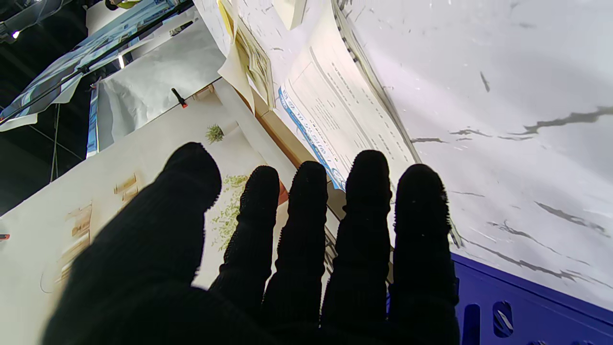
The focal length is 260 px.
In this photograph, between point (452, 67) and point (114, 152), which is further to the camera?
point (114, 152)

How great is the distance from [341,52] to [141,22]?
1.887 meters

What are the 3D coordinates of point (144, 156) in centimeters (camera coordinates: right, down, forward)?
(-60.2, -9.6, 103.4)

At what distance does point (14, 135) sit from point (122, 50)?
3.413 m

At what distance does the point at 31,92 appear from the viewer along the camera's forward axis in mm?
1467

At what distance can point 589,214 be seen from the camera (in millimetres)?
104

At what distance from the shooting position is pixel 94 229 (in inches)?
35.38

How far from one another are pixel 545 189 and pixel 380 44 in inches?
4.42

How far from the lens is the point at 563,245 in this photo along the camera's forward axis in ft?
0.405

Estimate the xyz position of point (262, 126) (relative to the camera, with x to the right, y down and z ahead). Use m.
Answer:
(-0.120, -0.194, 0.925)

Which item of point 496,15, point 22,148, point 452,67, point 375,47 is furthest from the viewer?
point 22,148

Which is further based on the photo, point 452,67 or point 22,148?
point 22,148

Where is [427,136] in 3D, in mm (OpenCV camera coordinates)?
(85, -29, 168)

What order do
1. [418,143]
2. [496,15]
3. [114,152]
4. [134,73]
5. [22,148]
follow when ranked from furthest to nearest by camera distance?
[22,148] → [134,73] → [114,152] → [418,143] → [496,15]

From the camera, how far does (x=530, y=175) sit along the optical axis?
0.388 feet

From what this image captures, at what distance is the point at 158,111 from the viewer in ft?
6.824

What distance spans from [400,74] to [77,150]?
5186 millimetres

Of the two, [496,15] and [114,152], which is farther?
[114,152]

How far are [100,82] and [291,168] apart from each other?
3.071 m

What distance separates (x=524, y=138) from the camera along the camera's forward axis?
0.110m

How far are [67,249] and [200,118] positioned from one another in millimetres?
652

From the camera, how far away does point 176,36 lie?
2599mm

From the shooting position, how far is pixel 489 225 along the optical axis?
16.6cm
